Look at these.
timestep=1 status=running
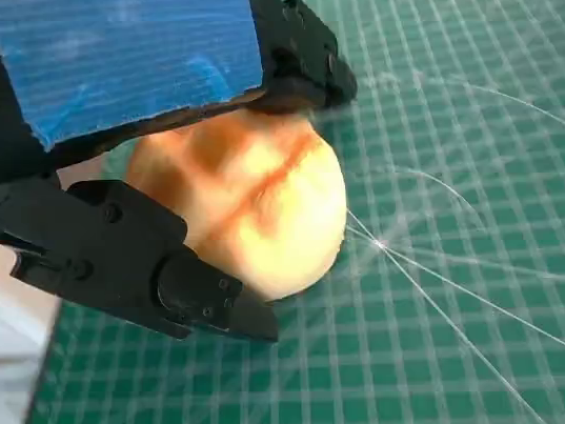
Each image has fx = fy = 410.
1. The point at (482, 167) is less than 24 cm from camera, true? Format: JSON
{"result": true}
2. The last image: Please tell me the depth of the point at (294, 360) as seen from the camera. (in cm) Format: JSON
{"result_cm": 13.1}
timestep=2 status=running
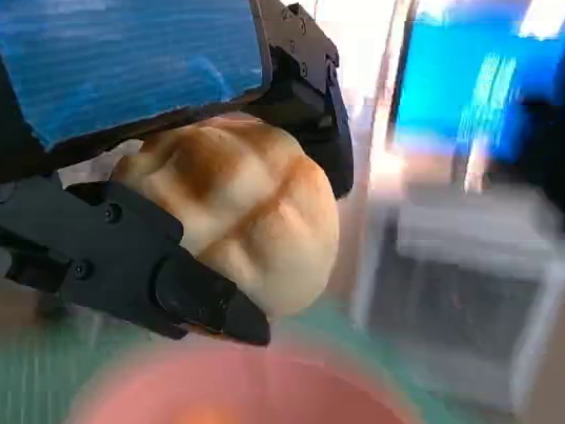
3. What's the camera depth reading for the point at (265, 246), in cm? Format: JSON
{"result_cm": 12.0}
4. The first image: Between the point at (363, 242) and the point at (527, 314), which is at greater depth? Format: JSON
{"result": "point at (363, 242)"}
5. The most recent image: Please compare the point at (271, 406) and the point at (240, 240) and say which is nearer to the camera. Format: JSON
{"result": "point at (240, 240)"}
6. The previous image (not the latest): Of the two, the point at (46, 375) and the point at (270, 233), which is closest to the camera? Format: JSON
{"result": "point at (270, 233)"}
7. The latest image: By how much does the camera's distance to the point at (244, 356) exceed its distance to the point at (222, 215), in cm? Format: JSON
{"result_cm": 16.1}
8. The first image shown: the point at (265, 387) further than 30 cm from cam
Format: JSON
{"result": false}
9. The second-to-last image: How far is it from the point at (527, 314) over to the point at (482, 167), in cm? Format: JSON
{"result_cm": 5.6}
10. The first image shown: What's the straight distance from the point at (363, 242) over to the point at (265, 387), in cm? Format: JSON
{"result_cm": 5.9}
